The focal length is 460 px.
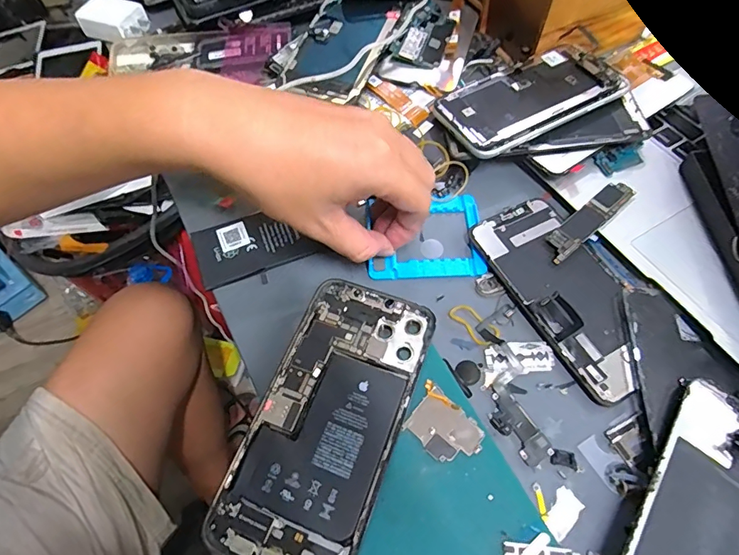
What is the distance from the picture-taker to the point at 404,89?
399mm

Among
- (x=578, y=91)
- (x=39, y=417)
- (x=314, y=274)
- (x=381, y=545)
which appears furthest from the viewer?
(x=39, y=417)

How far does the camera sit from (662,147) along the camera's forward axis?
14.30 inches

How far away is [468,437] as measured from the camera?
0.25 metres

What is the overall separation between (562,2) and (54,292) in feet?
4.13

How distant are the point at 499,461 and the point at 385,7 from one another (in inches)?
15.59

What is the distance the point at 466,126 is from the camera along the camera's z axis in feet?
1.17

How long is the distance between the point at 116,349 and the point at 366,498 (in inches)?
16.07

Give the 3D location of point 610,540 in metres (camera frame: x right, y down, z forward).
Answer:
(0.125, 0.136, 0.240)

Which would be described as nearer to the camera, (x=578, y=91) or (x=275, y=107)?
(x=275, y=107)

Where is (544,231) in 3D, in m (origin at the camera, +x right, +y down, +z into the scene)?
(0.127, -0.033, 0.334)

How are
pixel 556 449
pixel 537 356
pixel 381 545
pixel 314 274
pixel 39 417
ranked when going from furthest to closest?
pixel 39 417, pixel 314 274, pixel 537 356, pixel 556 449, pixel 381 545

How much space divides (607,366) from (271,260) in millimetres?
231

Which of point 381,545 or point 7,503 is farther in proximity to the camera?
point 7,503

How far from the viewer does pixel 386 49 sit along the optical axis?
0.41 meters

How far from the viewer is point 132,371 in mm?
525

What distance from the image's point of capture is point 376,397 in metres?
0.26

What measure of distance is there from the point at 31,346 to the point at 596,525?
123.4 cm

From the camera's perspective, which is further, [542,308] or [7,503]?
[7,503]

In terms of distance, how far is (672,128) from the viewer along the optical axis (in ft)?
1.23

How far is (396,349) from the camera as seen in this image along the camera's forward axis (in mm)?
277

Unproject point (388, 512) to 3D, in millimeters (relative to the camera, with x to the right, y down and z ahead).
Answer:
(10, 120, 236)

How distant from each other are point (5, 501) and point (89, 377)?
0.13m
